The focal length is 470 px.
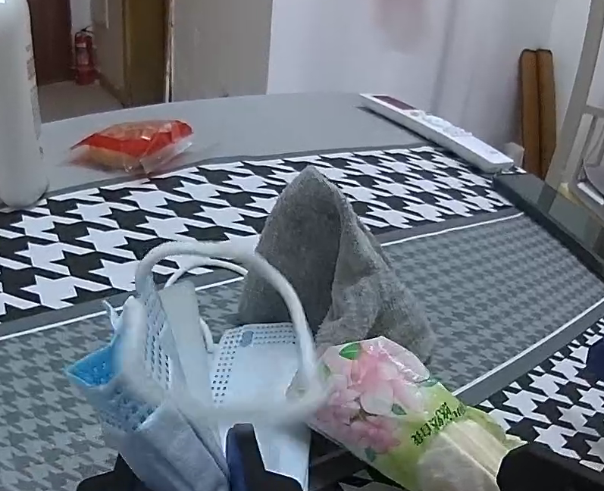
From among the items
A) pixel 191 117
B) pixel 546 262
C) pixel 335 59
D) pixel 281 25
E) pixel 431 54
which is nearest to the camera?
pixel 546 262

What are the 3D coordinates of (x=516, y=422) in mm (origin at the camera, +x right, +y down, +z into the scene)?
(101, 73, 185)

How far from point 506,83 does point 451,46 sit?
47.9 cm

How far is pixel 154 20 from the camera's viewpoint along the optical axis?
7.843ft

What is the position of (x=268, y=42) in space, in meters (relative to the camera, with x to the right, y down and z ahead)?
(-0.069, -0.601, 1.288)

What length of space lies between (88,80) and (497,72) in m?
2.806

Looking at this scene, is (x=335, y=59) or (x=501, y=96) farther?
(x=501, y=96)

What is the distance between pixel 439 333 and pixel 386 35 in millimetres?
1486

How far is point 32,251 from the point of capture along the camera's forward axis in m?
0.225

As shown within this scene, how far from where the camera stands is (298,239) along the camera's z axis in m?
0.172

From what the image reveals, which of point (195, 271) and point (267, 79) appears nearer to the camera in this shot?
point (195, 271)

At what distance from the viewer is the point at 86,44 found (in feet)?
10.027

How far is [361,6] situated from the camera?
53.93 inches

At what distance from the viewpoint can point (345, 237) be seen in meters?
0.163

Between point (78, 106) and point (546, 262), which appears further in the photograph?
point (78, 106)

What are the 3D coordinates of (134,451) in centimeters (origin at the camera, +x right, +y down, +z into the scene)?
(-3.1, 4.0, 8.0)

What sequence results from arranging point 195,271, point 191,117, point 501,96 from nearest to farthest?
point 195,271, point 191,117, point 501,96

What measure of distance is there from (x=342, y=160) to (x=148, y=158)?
0.160m

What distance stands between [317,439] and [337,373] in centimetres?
4.0

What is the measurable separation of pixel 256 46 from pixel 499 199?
1.159 metres

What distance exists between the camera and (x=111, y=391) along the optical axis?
7.6cm

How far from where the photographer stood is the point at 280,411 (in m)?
0.151

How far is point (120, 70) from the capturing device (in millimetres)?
2651
